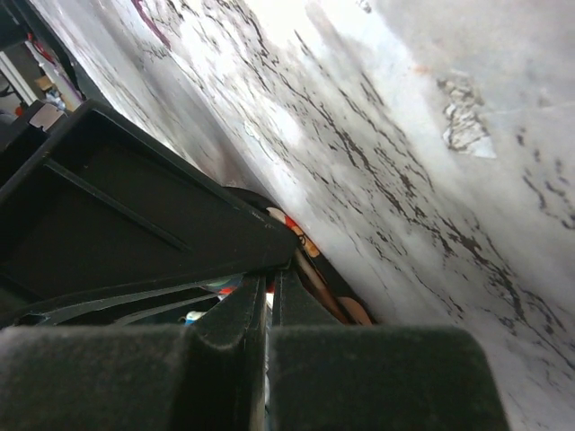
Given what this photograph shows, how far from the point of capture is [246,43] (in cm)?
7.7

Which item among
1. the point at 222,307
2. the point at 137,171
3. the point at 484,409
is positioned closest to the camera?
the point at 484,409

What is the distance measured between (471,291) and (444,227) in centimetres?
1.6

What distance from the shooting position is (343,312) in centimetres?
12.0

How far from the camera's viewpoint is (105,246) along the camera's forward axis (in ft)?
0.36

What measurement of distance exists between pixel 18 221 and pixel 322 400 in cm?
10.7

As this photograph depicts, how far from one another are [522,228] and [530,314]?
1.9 cm

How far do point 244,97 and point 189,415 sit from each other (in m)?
0.08

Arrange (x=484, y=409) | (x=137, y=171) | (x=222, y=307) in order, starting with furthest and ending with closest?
(x=137, y=171) > (x=222, y=307) > (x=484, y=409)

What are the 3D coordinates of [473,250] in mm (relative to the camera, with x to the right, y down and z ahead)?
(32, 6, 61)

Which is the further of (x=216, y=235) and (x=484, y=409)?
(x=216, y=235)

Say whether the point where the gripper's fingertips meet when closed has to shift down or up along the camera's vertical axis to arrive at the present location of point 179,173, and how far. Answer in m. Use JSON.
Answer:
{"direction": "up", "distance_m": 0.034}

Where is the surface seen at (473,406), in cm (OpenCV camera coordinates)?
(1.6, 1.6, 2.9)

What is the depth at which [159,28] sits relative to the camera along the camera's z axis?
111mm

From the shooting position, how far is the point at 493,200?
1.99 inches

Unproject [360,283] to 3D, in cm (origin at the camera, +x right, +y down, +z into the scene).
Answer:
(2.2, 2.0, 11.0)

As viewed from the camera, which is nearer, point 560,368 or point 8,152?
point 560,368

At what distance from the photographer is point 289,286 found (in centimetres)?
10.6

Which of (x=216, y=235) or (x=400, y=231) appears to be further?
(x=216, y=235)

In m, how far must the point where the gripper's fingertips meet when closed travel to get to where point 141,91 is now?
0.12

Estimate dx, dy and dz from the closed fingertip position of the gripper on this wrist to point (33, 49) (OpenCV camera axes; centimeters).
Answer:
(-31.8, -23.1, 29.2)

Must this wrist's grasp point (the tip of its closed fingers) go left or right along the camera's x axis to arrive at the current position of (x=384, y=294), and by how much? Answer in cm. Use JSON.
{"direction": "right", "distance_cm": 3.3}

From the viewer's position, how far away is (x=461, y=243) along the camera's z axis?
0.06 meters

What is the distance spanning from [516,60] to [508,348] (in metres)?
0.06

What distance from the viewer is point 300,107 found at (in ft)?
0.25

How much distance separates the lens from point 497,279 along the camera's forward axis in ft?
0.20
